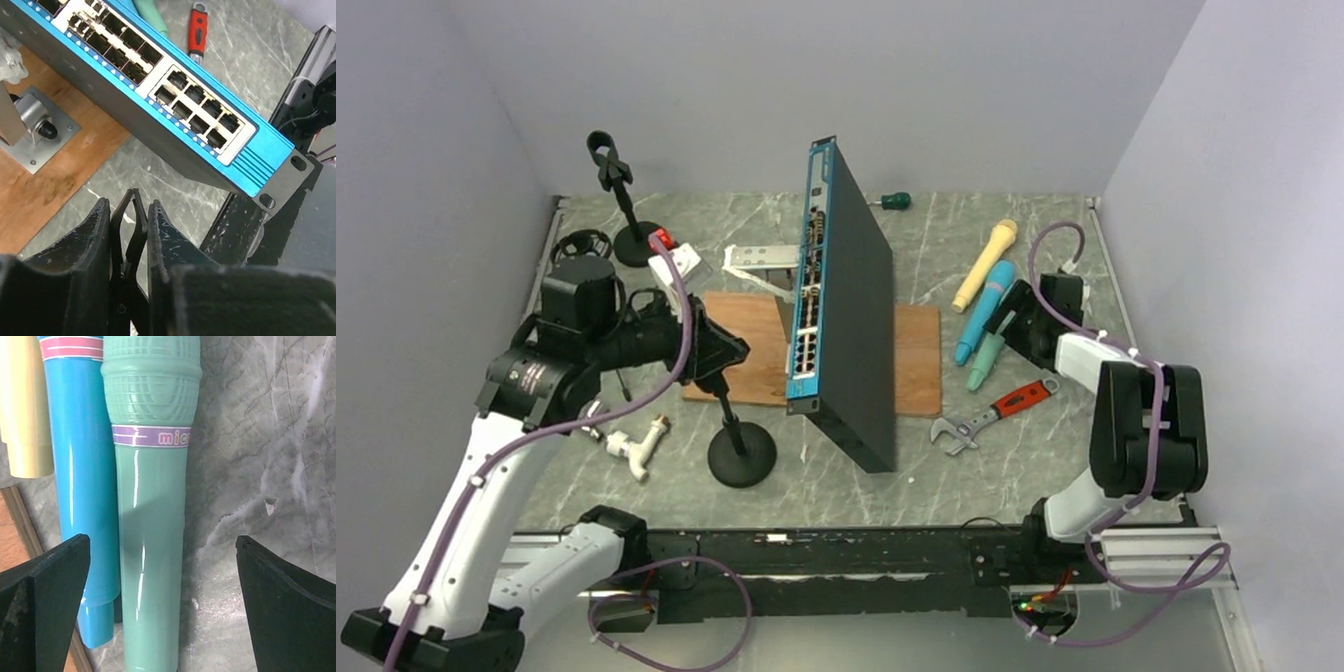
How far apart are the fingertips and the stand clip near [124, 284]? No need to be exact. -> ~0.04 metres.
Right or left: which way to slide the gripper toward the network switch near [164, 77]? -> Right.
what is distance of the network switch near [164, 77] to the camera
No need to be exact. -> ~0.19 metres.
